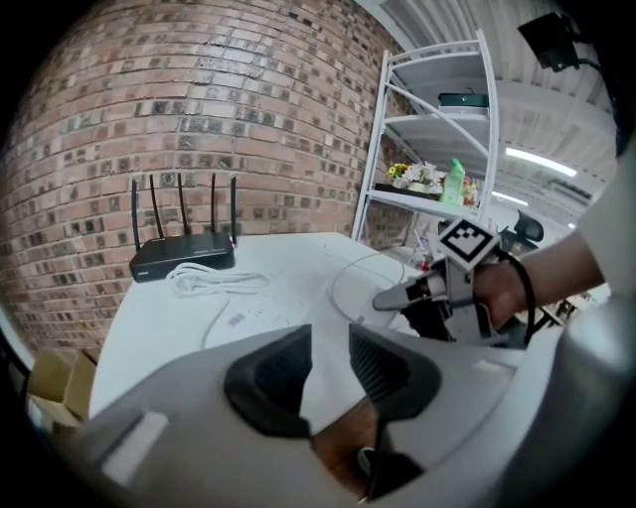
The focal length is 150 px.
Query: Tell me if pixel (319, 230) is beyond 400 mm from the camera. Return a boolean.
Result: True
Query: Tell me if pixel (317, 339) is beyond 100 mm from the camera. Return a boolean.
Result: True
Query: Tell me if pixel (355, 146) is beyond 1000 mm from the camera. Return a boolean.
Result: False
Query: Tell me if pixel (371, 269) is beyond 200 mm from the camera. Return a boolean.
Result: True
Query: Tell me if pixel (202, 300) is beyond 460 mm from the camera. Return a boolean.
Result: False
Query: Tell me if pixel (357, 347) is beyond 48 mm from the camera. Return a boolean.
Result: True
